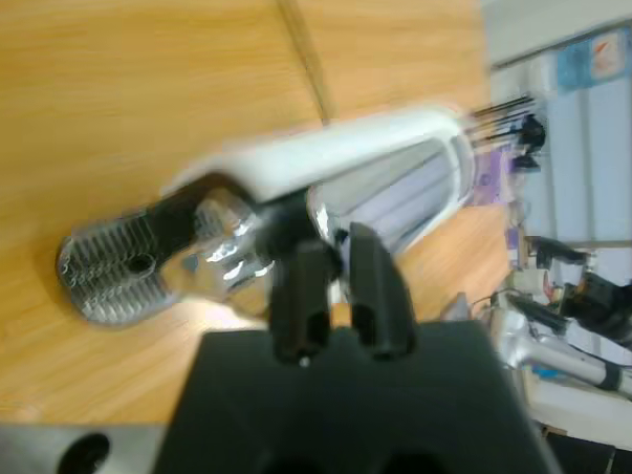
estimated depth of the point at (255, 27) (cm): 36.4
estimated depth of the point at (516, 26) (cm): 147.7
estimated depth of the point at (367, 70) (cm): 49.4
